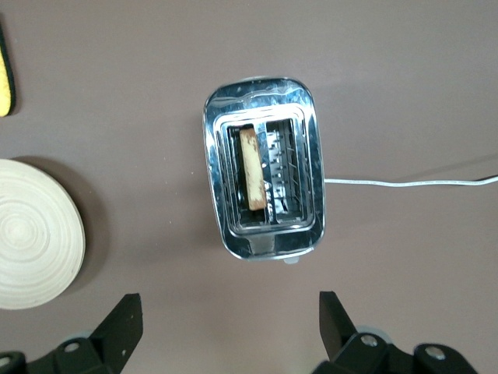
[request] If the end effector travels 60 cm straight along where it's pointed, does it stop short of the bread at pixel 250,168? Format: JSON
[reply] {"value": false}
[request] Do we move right or left to line up with the toaster at pixel 264,234? Format: JSON
[reply] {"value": "right"}
[request] Relative to the gripper, is the bread at pixel 250,168 on the left? Format: JSON
[reply] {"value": false}
[request] Looking through the wrist camera, do I go up or down to face the bread at pixel 250,168 head-on? Format: JSON
[reply] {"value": "up"}
[request] How much does the wrist need to advance for the fingertips to be even with the toaster at pixel 264,234 (cm)? Format: JSON
[reply] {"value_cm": 25.2}
